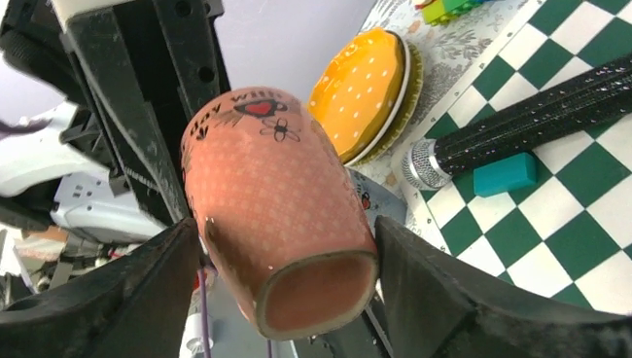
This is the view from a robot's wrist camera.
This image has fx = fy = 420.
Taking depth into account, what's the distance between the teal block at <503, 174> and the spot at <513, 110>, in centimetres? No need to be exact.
5 centimeters
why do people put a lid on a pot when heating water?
A lid traps heat and steam, so the water boils faster.
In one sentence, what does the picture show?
A wrist-camera view shows a gripper with a pink decorated cup over a speckled surface and a checkered cloth holding a microphone and a teal block.
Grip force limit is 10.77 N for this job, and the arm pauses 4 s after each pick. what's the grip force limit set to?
The grip force limit is 10.77 N.
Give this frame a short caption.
Gripper holding a pink patterned cup
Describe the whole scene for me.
A dark gripper holds a pink cup-like object decorated with a heart and small drawings. Behind it are a green and white checkered cloth with a black microphone and a teal block, plus a stack of round plate-like items with a yellow one on top. The left side is a blurry, light-coloured background with some dark equipment.
